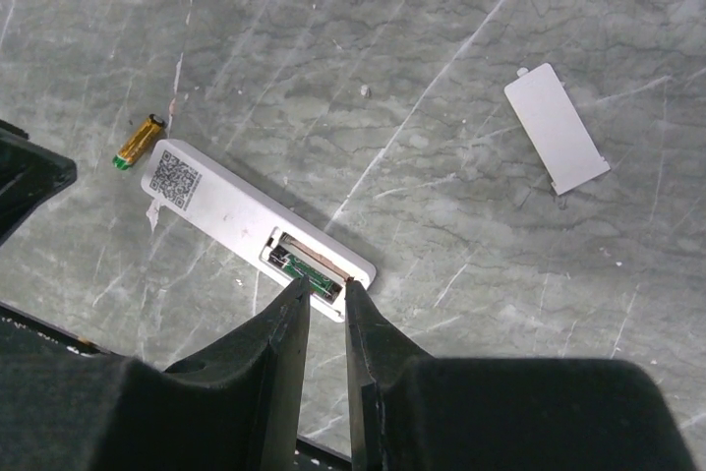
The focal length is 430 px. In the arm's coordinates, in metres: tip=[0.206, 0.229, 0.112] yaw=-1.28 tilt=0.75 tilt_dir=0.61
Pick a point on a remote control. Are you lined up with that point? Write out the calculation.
Remote control: at (213, 202)
Where the gripper would land if lowered vertically: (383, 237)
Gap right in the picture ≈ -0.094 m
Gap up in the picture ≈ 0.021 m
Picture right, in the arm's axes = (cos(yaw), sin(yaw)) = (cos(-1.28), sin(-1.28)) = (0.287, -0.958)
Picture up, in the arm's axes = (-sin(yaw), cos(yaw)) = (0.958, 0.287)
Move = gap right · picture right + gap up · picture up = -0.094 · (0.287, -0.958) + 0.021 · (0.958, 0.287) = (-0.007, 0.096) m
Target = tip + move = (0.206, 0.229) + (-0.007, 0.096) = (0.199, 0.325) m
Length of the move = √((-0.007)² + 0.096²) = 0.096 m
Lined up (within 0.02 m)? 0.096 ≥ 0.02, so no
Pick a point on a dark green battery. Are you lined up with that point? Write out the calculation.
Dark green battery: at (306, 266)
Where the gripper would land if lowered vertically: (383, 237)
Gap right in the picture ≈ -0.040 m
Gap up in the picture ≈ -0.015 m
Picture right, in the arm's axes = (cos(yaw), sin(yaw)) = (cos(-1.28), sin(-1.28)) = (0.287, -0.958)
Picture up, in the arm's axes = (-sin(yaw), cos(yaw)) = (0.958, 0.287)
Move = gap right · picture right + gap up · picture up = -0.040 · (0.287, -0.958) + (-0.015) · (0.958, 0.287) = (-0.026, 0.034) m
Target = tip + move = (0.206, 0.229) + (-0.026, 0.034) = (0.180, 0.263) m
Length of the move = √((-0.026)² + 0.034²) = 0.043 m
Lined up (within 0.02 m)? 0.043 ≥ 0.02, so no
